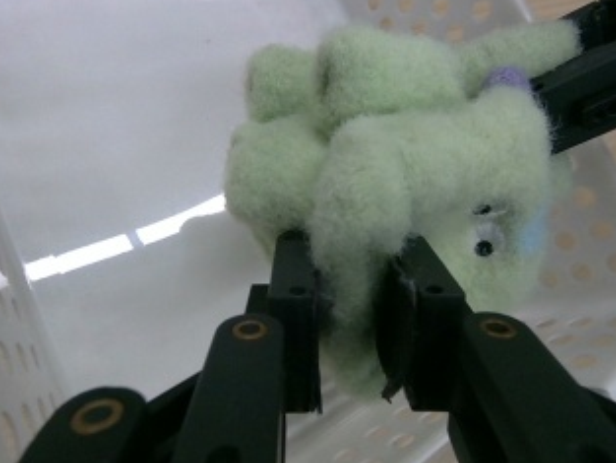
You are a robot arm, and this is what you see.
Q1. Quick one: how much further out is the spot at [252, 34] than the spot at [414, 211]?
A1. 125 millimeters

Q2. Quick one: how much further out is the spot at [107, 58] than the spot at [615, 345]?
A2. 33 millimeters

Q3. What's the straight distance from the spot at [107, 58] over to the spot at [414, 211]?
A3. 157 millimeters

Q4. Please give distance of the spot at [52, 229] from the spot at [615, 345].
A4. 204 millimeters

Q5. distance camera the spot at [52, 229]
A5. 155 millimeters

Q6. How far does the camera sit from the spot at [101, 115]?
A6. 173 millimeters

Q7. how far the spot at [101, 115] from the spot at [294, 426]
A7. 147 millimeters

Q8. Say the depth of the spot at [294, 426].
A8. 170 millimeters

